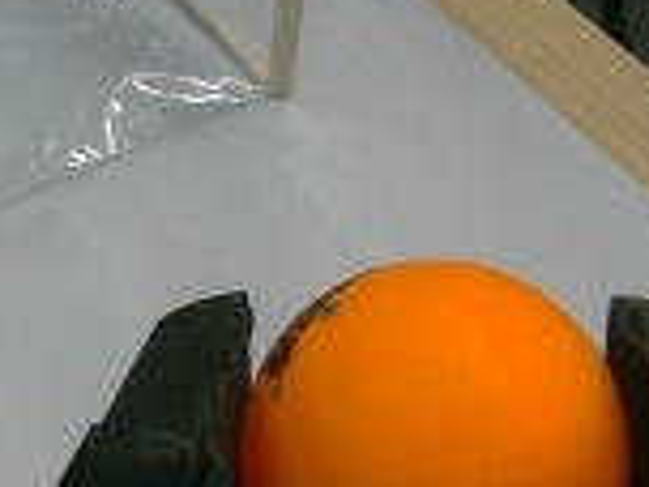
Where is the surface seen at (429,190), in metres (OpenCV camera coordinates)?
(0.044, -0.022, 0.389)

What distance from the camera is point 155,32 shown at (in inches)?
16.52

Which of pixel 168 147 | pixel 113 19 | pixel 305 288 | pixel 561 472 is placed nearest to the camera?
pixel 561 472

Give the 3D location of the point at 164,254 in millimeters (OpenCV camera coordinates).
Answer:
(-59, 4, 345)

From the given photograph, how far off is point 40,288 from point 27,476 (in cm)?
7.1

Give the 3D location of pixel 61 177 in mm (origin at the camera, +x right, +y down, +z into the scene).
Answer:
(-100, -25, 360)

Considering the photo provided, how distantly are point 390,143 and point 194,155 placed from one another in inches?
3.31

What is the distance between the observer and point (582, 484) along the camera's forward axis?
0.258ft

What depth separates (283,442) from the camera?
3.27 inches

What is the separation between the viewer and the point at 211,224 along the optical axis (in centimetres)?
35.7

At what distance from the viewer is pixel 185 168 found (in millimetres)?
373

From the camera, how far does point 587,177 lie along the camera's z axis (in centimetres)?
41.0

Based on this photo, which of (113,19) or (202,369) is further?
(113,19)

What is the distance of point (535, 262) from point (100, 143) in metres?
0.180

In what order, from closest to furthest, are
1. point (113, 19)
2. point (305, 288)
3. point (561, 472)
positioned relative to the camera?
point (561, 472) → point (305, 288) → point (113, 19)

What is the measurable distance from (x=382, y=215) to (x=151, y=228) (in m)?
0.091

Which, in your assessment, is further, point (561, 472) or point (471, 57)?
point (471, 57)

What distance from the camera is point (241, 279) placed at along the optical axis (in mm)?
343

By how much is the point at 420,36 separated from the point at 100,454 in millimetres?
402

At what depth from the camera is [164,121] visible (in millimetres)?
388

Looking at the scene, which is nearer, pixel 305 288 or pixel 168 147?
pixel 305 288

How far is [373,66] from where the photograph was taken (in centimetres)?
43.1

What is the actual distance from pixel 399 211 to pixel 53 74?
0.153 meters
